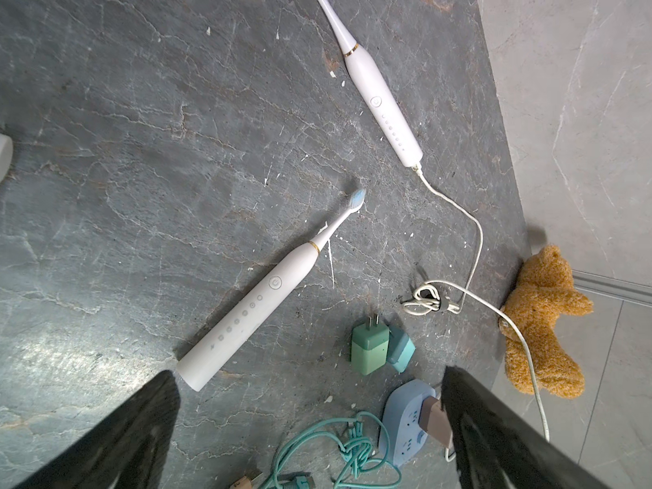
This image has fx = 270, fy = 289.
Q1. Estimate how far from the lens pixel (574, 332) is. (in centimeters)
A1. 76.6 centimeters

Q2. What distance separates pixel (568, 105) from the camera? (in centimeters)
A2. 44.9 centimeters

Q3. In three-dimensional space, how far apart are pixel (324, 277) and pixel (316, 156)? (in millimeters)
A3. 113 millimeters

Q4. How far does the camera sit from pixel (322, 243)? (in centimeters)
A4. 24.9 centimeters

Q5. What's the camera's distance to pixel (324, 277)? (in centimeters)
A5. 28.2 centimeters

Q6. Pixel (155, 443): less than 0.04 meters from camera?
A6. no

